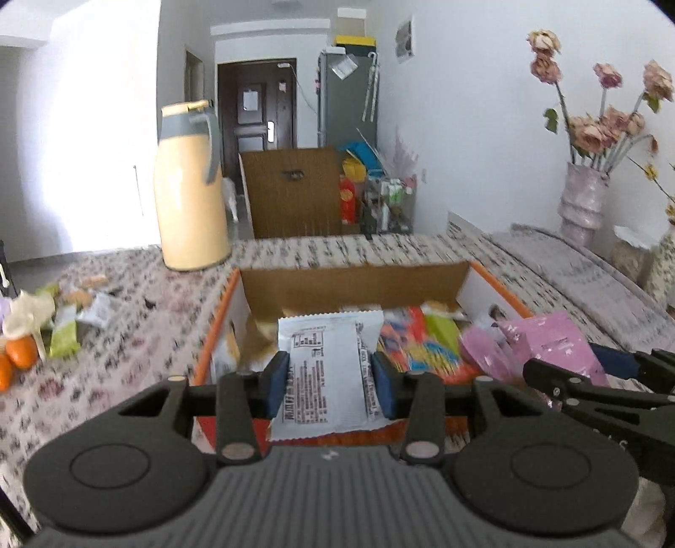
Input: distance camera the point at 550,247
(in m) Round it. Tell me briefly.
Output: Around 0.63 m.
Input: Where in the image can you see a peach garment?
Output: I can't answer that: there isn't a peach garment in the photo.
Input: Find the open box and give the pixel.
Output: 355,280
